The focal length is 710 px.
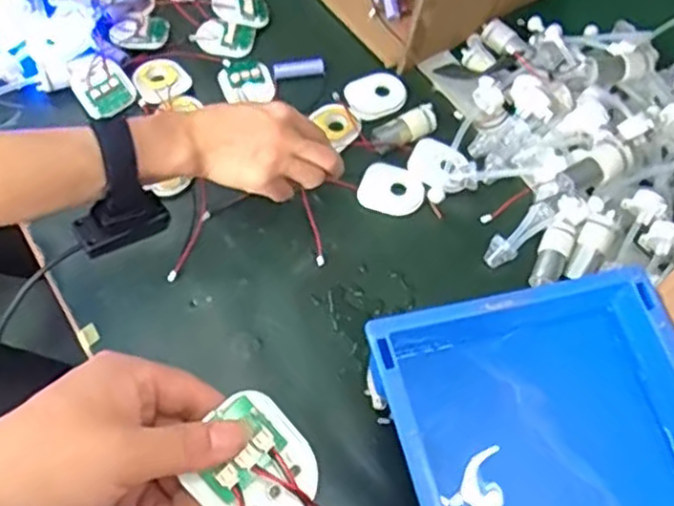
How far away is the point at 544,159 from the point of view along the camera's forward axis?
622mm

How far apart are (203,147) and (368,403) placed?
0.237 m

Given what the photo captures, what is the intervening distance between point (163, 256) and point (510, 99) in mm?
361

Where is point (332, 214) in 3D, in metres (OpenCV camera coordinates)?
(-0.004, -0.035, 0.640)

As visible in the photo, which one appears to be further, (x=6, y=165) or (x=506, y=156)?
(x=506, y=156)

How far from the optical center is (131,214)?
0.544 meters

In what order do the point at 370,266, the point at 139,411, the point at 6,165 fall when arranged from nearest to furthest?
the point at 139,411 → the point at 6,165 → the point at 370,266

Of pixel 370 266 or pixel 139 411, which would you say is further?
pixel 370 266

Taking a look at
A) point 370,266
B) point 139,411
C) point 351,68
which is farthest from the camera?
point 351,68

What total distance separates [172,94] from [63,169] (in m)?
0.218

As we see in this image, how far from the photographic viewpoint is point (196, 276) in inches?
23.82

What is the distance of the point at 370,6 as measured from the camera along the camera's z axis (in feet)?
2.457

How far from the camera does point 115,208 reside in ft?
1.764

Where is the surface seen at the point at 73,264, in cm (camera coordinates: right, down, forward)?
(-22.6, 1.0, 61.0)

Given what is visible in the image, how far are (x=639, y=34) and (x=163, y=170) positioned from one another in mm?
475

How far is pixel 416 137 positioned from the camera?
671mm

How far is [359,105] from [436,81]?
0.092 meters

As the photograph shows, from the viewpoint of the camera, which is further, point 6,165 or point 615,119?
point 615,119

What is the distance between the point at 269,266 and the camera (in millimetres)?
612

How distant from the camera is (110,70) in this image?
67.7 cm

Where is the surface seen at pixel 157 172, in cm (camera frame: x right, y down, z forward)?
(-13.7, -6.2, 54.2)

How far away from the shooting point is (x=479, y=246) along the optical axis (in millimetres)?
633

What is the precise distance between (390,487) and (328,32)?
45.6cm
